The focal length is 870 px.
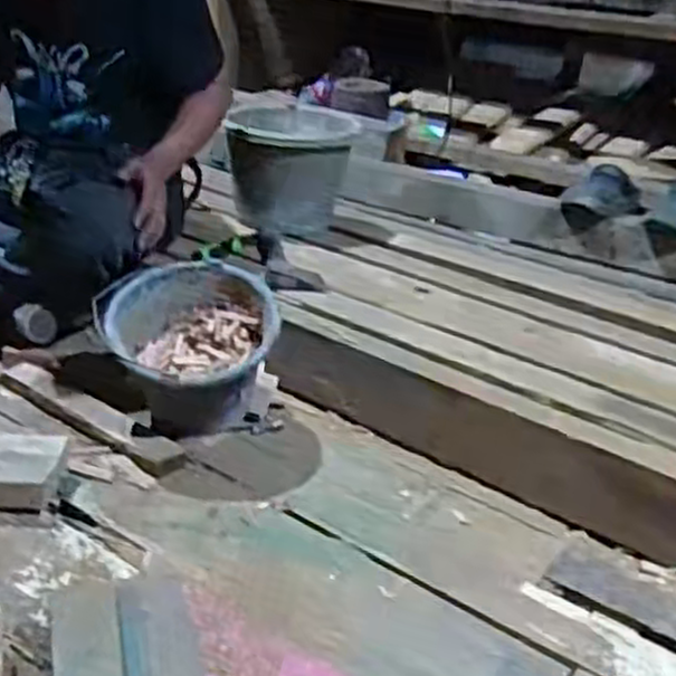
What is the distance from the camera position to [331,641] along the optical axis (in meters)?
1.00

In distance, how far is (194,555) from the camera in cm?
107.6

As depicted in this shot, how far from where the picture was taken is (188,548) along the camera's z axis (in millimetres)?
1083

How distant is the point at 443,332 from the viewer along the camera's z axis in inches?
56.94

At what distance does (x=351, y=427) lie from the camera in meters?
1.33

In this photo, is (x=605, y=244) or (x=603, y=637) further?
(x=605, y=244)

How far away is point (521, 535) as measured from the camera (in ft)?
3.82

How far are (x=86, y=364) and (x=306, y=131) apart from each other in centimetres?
68.6

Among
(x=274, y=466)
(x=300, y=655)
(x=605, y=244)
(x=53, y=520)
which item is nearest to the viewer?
(x=300, y=655)

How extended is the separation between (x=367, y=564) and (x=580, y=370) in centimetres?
49.0

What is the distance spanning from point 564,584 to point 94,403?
0.72 m

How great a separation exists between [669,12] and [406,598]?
1702mm

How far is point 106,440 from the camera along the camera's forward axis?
1237 mm

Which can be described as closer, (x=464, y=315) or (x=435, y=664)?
(x=435, y=664)

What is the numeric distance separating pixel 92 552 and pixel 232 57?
1897 mm

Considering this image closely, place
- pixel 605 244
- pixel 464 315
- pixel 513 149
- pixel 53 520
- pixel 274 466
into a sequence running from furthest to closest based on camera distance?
pixel 513 149 → pixel 605 244 → pixel 464 315 → pixel 274 466 → pixel 53 520

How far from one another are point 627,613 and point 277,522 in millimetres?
443

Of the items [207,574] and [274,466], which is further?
[274,466]

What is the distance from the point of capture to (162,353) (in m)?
1.27

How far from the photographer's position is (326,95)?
2629 millimetres

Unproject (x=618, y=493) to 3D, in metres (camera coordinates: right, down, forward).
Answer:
(0.358, 0.201, 1.152)

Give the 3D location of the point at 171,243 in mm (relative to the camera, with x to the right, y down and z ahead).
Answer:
(-298, -169, 1555)

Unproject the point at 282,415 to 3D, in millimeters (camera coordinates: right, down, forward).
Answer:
(-87, 120, 1341)
